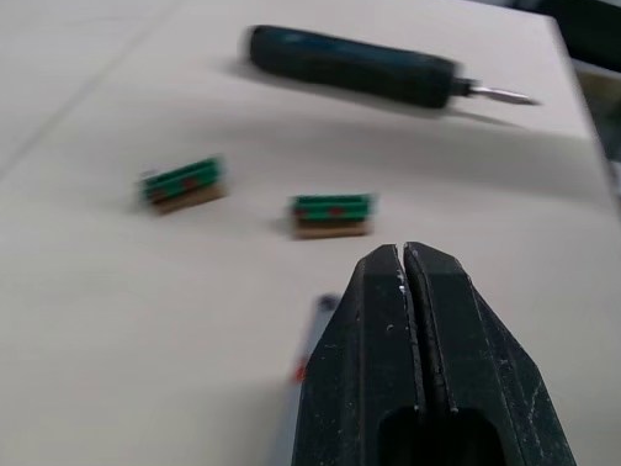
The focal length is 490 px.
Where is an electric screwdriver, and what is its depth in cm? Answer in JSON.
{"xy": [405, 77], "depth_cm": 37.6}
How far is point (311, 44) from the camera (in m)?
0.378
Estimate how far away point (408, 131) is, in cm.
36.5
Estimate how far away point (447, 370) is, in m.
0.061
